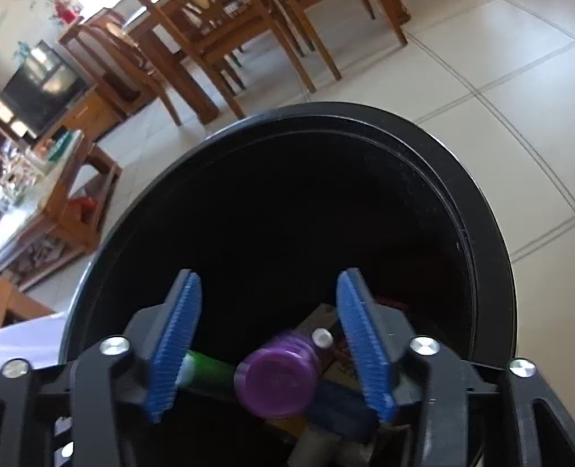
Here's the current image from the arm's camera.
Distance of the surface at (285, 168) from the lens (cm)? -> Around 24.4 cm.
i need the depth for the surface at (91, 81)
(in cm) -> Somewhere near 280.6 cm.
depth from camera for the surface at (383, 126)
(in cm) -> That's 17.9 cm.
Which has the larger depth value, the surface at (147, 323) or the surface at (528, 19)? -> The farther one is the surface at (528, 19).
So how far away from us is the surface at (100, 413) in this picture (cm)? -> The depth is 5.5 cm.
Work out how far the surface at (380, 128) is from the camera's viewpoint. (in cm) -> The depth is 17.9 cm.
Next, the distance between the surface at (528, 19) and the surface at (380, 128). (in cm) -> Approximately 172.6 cm.
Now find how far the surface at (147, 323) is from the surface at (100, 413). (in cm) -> Somewhere around 3.7 cm.
